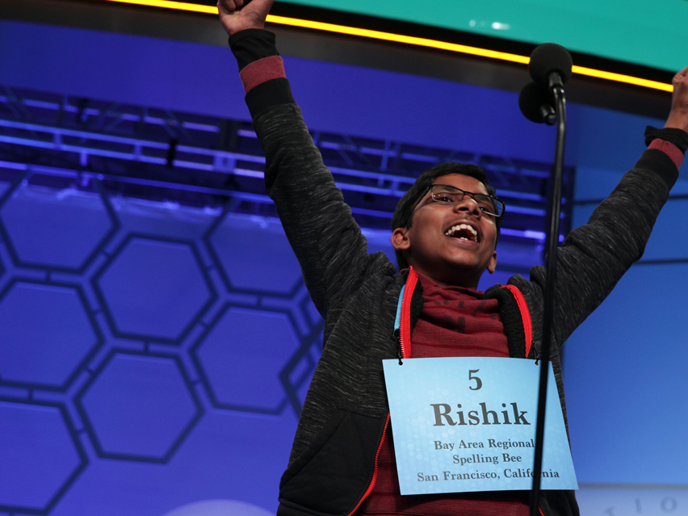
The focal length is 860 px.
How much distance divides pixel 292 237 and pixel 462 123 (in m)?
2.30

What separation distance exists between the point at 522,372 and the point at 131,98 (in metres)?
2.95

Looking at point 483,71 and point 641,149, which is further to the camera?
point 641,149

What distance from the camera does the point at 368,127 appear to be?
3863 millimetres

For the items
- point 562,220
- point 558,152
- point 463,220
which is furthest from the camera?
point 562,220

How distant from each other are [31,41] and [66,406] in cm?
234

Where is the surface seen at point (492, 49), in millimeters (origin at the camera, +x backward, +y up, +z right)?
(-2823, 690, 491)

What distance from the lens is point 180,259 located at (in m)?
5.25

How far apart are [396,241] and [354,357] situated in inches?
13.5

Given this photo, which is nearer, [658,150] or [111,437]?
[658,150]

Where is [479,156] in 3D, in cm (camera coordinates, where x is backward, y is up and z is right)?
(-511, 61, 81)

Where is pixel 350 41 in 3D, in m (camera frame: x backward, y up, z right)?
(-2.89, 0.73, 0.02)

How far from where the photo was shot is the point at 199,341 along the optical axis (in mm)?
5108

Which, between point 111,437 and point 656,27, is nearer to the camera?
point 656,27

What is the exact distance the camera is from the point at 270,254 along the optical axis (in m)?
5.32

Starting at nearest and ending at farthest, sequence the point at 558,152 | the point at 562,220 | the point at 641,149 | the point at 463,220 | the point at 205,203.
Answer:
1. the point at 558,152
2. the point at 463,220
3. the point at 641,149
4. the point at 562,220
5. the point at 205,203

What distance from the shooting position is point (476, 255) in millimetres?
1475

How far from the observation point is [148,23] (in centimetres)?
292

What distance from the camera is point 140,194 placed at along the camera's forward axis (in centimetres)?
539

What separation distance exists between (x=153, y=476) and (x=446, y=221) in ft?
12.3

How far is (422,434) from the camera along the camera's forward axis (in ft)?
4.11

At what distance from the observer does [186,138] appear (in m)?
5.11

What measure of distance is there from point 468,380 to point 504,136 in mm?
2579
